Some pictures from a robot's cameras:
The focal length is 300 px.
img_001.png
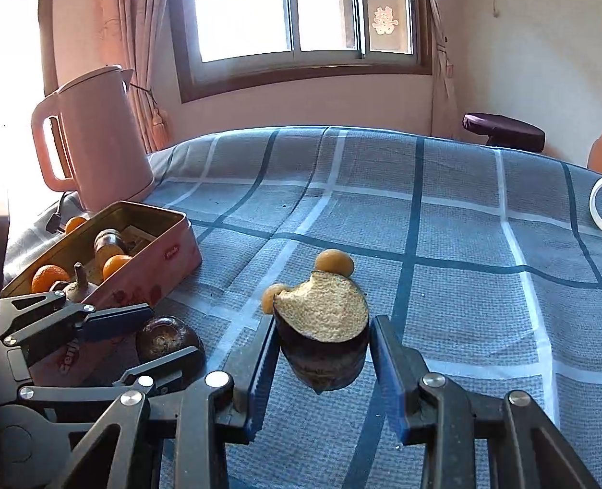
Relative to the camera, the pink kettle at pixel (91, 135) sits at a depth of 338 millimeters.
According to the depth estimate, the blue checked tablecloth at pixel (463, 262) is 224 millimeters from the camera.
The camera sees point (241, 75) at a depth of 1120 millimeters.
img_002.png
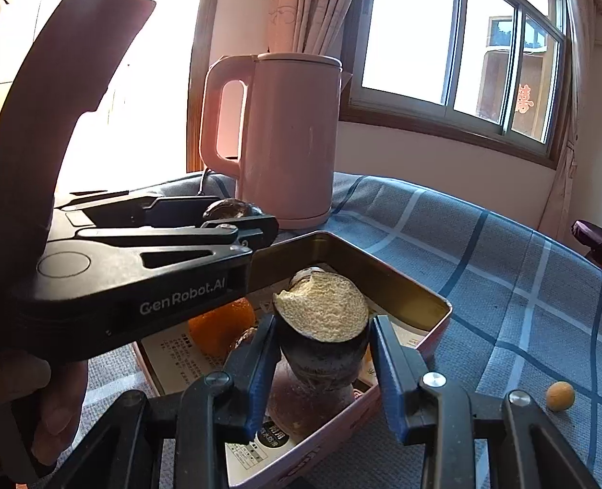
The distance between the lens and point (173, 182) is 437 millimeters.
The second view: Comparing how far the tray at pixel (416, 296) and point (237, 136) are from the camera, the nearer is the tray at pixel (416, 296).
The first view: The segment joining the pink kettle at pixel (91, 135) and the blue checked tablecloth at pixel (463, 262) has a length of 502 millimeters.
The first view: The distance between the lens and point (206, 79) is 1078 millimeters.
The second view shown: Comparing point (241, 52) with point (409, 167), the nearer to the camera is point (241, 52).
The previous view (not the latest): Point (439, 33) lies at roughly 1605 millimeters from the camera.
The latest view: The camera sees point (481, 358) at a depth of 204 millimeters.
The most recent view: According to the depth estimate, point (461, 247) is 345 millimeters from the camera.
